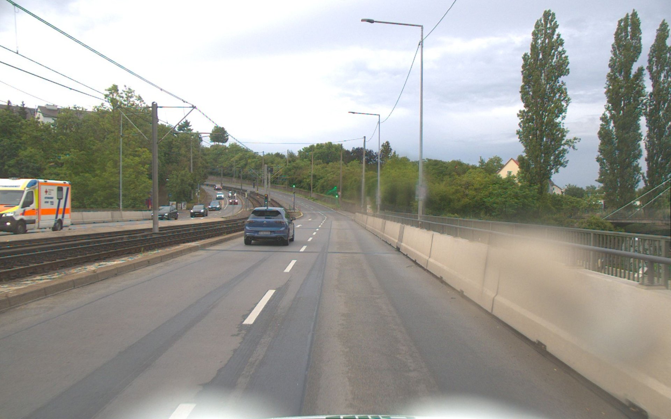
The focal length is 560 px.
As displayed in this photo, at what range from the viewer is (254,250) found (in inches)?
808

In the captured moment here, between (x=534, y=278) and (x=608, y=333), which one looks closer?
(x=608, y=333)

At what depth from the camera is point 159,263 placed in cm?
1468

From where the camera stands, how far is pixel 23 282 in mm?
11871

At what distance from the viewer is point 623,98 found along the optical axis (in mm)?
73477

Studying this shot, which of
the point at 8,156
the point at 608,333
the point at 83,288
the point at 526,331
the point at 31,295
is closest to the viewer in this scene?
the point at 608,333

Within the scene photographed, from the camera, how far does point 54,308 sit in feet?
27.6

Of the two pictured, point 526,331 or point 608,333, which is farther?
point 526,331

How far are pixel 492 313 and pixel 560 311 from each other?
2335 millimetres

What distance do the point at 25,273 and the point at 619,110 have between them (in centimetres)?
7712

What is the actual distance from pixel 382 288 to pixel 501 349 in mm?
4789

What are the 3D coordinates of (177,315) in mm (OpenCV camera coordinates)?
(-2338, 1493, 8083)

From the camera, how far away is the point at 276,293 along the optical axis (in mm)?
10137

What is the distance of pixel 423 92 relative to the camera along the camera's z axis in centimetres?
2990

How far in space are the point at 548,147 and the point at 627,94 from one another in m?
11.9

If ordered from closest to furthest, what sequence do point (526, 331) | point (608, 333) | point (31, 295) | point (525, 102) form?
point (608, 333)
point (526, 331)
point (31, 295)
point (525, 102)

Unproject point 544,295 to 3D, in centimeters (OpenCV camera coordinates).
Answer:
(240, 101, 666)

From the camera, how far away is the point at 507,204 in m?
65.3

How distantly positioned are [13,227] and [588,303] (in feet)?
90.6

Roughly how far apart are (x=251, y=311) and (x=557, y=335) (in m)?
4.30

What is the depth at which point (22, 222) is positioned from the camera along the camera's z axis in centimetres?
2675

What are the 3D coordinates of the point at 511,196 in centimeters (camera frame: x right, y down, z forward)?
(1987, -108, 6588)

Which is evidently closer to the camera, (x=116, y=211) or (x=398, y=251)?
(x=398, y=251)
